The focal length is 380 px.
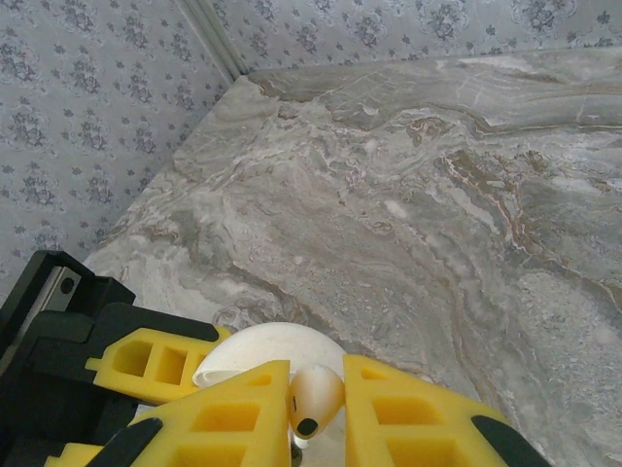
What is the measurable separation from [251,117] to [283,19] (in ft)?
0.57

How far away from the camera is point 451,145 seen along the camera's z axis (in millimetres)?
413

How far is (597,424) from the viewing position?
0.23 m

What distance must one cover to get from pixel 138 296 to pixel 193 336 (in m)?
0.39

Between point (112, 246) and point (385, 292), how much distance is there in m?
0.43

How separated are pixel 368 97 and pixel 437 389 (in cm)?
50.7

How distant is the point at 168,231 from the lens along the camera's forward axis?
1.738 feet

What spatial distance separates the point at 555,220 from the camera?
31.7cm

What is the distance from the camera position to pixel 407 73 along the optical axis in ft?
1.72

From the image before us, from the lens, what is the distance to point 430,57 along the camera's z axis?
0.55 m

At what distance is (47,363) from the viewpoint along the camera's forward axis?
11.5cm

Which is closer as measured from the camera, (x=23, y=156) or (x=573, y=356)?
(x=573, y=356)

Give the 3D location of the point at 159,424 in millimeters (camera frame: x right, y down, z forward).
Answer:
(-25, 32, 63)

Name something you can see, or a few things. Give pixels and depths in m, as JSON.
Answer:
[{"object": "white earbud", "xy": [316, 396], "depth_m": 0.081}]

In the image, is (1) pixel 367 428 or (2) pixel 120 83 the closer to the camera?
(1) pixel 367 428

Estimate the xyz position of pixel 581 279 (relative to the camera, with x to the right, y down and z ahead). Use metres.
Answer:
(0.202, 0.034, 0.281)

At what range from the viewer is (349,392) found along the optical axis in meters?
0.07

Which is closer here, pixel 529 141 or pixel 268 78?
pixel 529 141
